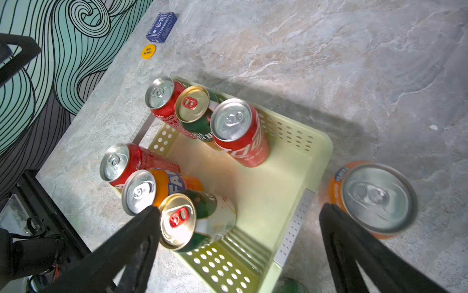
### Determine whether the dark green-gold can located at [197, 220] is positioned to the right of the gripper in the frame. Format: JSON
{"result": false}

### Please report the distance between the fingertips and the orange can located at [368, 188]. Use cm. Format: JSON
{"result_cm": 12}

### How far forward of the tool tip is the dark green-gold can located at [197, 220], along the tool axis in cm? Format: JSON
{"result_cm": 6}

